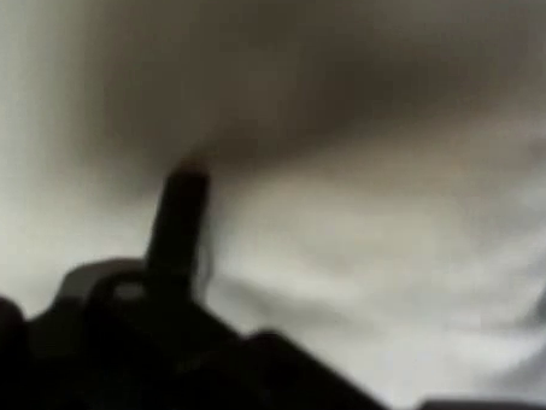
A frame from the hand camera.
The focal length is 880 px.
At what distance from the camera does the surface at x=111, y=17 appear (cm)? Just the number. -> 16.1
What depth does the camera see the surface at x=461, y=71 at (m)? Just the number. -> 0.153
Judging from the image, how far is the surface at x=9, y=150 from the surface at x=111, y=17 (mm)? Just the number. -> 34
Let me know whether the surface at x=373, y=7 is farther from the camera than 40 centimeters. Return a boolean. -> False
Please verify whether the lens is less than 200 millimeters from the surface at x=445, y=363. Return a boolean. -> True
